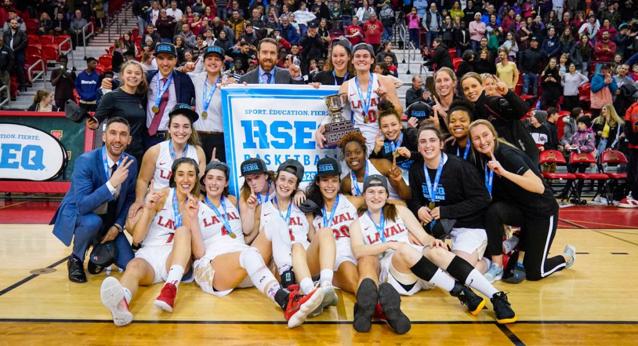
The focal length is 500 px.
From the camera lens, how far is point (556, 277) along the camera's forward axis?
4242 millimetres

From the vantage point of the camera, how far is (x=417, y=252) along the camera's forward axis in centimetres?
341

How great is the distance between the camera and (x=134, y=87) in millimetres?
4629

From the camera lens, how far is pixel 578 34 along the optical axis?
14.9 meters

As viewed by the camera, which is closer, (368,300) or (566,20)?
(368,300)

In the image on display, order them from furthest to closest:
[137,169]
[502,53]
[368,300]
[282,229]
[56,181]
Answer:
[502,53] → [56,181] → [137,169] → [282,229] → [368,300]

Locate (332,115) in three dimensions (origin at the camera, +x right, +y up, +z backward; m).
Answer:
(0.12, 0.52, -4.51)

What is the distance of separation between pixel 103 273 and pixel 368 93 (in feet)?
9.16

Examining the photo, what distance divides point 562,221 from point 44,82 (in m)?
12.1

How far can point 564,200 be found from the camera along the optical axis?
9273mm

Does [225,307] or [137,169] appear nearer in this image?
[225,307]

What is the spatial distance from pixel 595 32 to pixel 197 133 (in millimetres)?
14254

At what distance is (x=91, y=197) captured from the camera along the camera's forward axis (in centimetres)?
386

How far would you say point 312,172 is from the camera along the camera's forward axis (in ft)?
15.8

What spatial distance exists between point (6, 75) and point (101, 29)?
15.9 ft

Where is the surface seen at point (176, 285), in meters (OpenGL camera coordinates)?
(-0.97, -0.77, -3.41)

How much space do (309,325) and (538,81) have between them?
12.7m

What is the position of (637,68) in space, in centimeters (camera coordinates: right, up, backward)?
(801, 265, -1262)

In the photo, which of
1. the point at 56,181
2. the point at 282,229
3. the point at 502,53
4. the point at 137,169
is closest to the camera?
the point at 282,229

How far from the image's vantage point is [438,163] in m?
4.04

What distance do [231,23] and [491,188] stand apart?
11.1 meters

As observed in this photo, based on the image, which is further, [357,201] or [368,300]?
[357,201]

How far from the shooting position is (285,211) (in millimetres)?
3922
